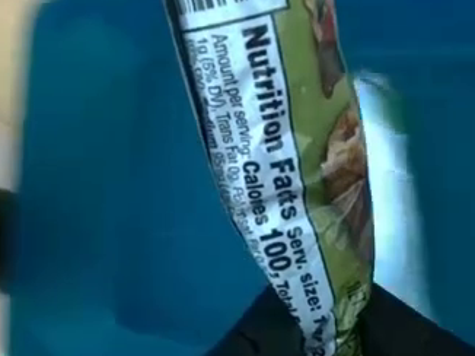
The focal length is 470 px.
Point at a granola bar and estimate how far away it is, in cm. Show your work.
Location: (289, 152)
Edge pixels: (222, 194), (367, 160)
Size in the image = √((367 - 222)² + (194 - 160)²) = 149 px
Actual size ≈ 2.4 cm
Distance from the camera = focal length × actual size / size in the image = 470 × 2.4 / 149 = 7.6 cm
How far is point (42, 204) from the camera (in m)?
0.235
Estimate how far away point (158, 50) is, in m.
0.272
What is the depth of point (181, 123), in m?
0.271
